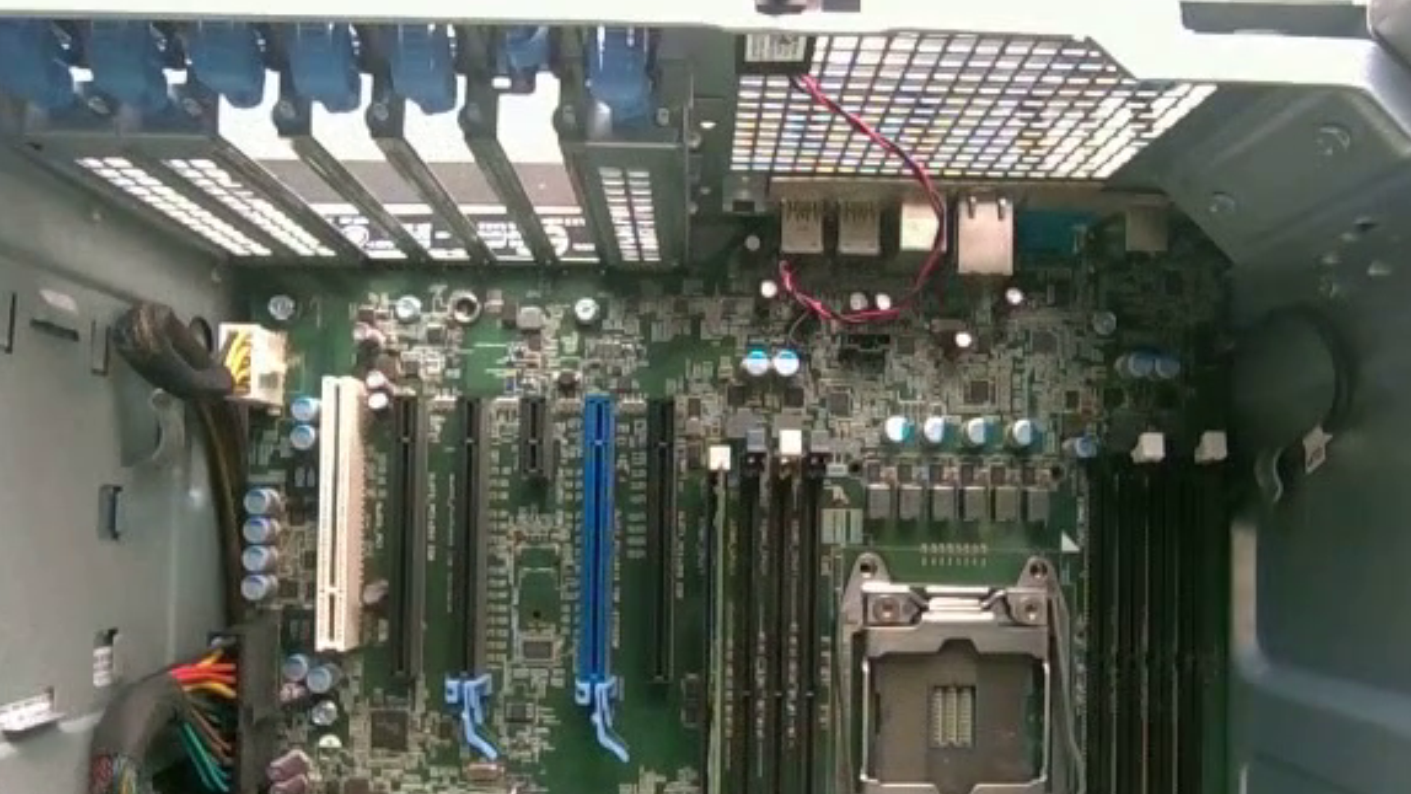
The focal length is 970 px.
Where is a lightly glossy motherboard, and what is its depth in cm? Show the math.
Pixel: (640, 561)
Endpoints: (282, 622), (1219, 612)
Span in the image = √((1219 - 282)² + (622 - 612)²) = 937 px
Real span ≈ 30.8 cm
Depth = focal length × real span / span in the image = 970 × 30.8 / 937 = 31.9 cm
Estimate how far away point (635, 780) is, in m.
0.316
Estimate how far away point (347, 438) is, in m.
0.305
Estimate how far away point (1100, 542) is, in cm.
31.8
